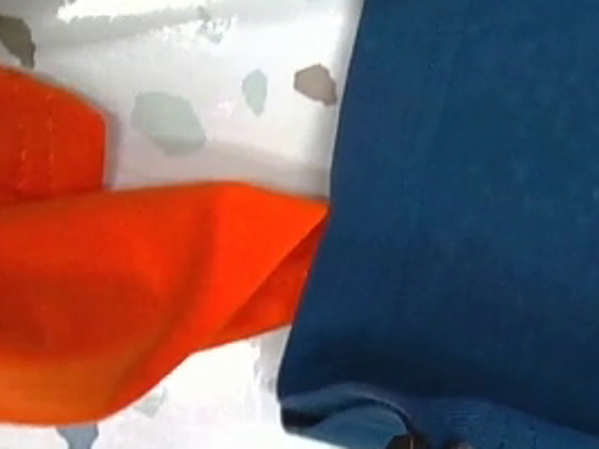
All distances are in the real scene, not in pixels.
Measure the straight-line distance from the spot at (5,21) to the spot at (425,108).
0.096 m
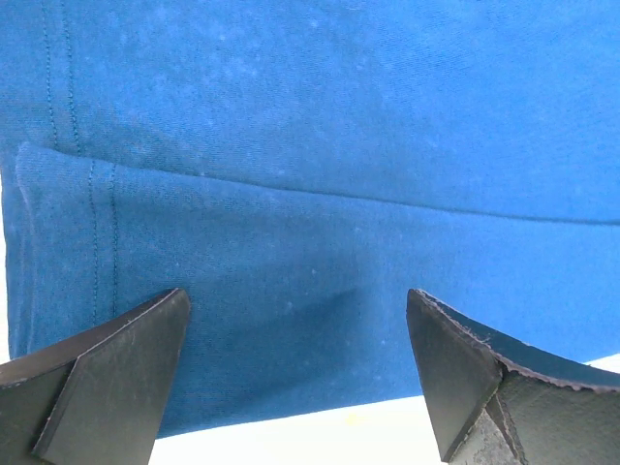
Measure the straight-line distance from the spot at (169,314) to the spot at (25,32).
0.106 m
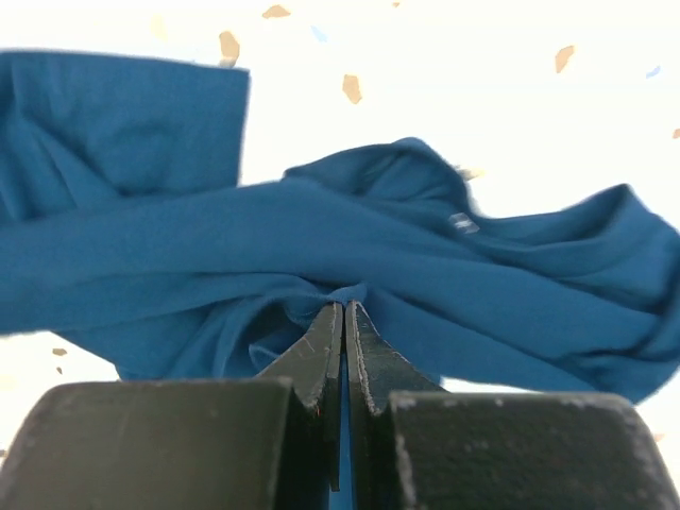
Measure the straight-line distance from the spot at (547,159) to the spot at (385,141).
0.088 m
